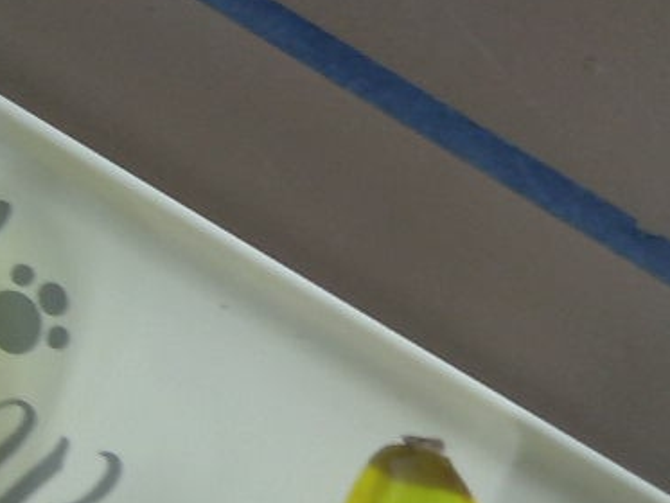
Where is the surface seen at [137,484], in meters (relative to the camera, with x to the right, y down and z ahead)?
(-0.044, 0.052, 0.184)

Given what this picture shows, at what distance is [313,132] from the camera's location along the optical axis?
19.9cm

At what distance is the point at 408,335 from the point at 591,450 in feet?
0.159

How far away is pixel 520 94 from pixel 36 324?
12.5 cm

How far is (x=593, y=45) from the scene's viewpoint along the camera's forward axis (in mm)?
205

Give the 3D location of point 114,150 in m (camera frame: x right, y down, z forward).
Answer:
(-0.052, -0.024, 0.195)

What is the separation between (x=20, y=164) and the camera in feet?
0.628

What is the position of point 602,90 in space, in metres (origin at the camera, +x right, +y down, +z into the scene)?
(0.065, -0.039, 0.203)

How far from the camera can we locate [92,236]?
0.190m

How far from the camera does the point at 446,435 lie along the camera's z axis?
0.188 meters

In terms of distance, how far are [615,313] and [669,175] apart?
0.036 metres

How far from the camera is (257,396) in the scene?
0.187 metres

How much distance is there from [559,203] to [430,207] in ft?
0.101

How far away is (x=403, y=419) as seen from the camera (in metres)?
0.188

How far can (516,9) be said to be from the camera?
20.5 centimetres

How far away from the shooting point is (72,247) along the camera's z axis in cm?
19.0

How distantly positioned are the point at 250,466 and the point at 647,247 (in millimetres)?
106

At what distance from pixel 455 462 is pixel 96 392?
0.269 feet
